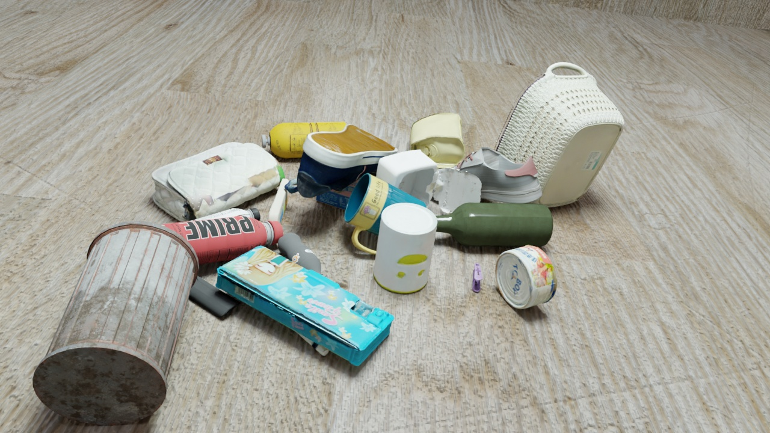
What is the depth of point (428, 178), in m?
0.901
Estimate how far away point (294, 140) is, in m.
1.055
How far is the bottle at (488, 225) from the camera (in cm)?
90.4
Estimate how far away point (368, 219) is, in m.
0.825
